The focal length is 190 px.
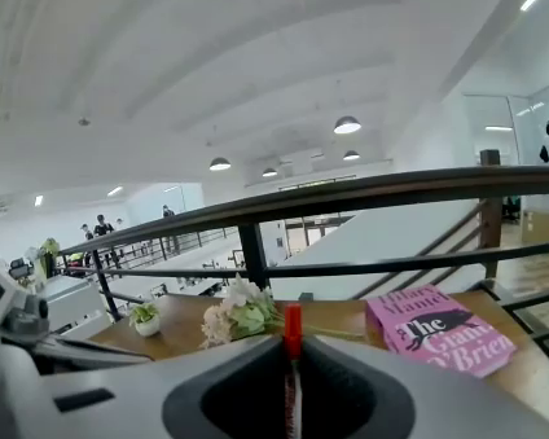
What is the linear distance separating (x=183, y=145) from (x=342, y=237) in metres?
4.65

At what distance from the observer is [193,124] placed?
4.30 metres

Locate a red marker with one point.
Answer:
[291,381]

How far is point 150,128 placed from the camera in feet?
12.85

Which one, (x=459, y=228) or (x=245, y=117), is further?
(x=245, y=117)

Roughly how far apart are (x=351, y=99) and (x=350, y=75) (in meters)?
0.50

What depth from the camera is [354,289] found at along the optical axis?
5.879ft

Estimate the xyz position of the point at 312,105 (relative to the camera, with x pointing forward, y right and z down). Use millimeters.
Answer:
(3985, 803, -2543)

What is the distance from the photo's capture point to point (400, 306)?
11.81 inches

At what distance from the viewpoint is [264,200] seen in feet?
1.78

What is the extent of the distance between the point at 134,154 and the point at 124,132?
0.52 m

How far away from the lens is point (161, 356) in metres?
0.32

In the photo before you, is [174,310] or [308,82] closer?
[174,310]

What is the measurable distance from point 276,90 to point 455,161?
11.609ft

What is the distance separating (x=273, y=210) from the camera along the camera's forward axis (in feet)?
1.75

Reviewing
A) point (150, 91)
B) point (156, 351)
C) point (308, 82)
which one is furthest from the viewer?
point (308, 82)

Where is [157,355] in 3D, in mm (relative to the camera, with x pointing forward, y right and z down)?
(323, -254, 278)

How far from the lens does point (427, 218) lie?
1531 mm
